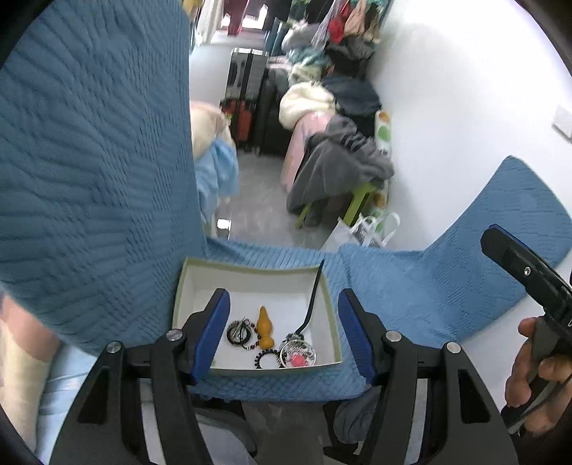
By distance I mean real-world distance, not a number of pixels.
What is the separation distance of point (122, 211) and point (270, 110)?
151.8 cm

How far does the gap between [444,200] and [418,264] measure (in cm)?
30.3

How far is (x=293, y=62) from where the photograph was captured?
1256 mm

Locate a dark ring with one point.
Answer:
(238, 332)

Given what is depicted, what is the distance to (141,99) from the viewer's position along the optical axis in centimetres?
15.9

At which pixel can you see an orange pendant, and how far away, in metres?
(265, 327), 0.383 metres

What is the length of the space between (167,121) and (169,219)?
5.63 inches

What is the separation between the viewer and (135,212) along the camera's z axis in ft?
0.634

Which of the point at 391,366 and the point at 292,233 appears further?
the point at 292,233

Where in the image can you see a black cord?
(312, 303)

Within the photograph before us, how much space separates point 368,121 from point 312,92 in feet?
1.220

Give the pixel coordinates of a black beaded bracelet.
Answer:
(266, 357)

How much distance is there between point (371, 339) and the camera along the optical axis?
0.076 metres

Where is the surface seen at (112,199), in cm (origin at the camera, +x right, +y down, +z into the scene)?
(-15.0, -3.2, 14.8)

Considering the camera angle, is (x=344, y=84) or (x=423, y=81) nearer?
(x=423, y=81)

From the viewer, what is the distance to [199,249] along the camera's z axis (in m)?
0.449

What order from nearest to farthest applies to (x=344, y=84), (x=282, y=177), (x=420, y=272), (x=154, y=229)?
(x=154, y=229) → (x=420, y=272) → (x=344, y=84) → (x=282, y=177)

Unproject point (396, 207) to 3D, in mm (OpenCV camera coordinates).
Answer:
(572, -146, 1007)

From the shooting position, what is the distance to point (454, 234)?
0.560 meters

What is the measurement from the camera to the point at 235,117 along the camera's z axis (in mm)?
1499

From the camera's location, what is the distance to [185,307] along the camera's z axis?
0.328 meters
